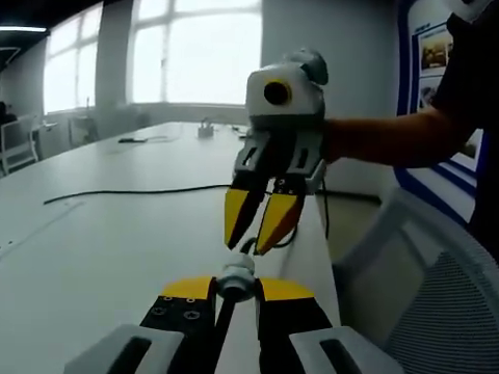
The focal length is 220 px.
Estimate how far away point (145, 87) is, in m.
2.568
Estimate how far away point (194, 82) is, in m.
2.406
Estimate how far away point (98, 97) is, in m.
2.687
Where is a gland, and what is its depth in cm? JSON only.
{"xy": [236, 279], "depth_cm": 11.0}
